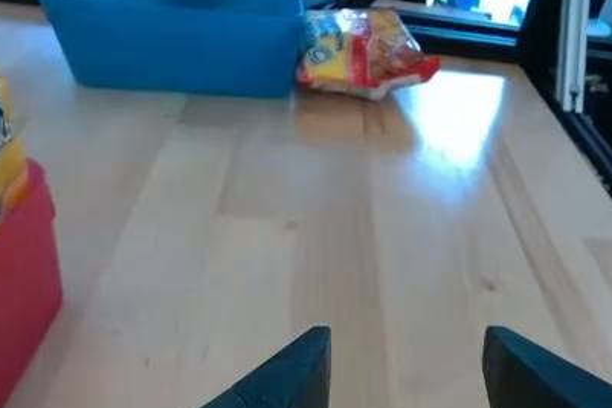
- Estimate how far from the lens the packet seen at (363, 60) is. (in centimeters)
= 41.2
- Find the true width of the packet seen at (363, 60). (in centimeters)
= 11.0
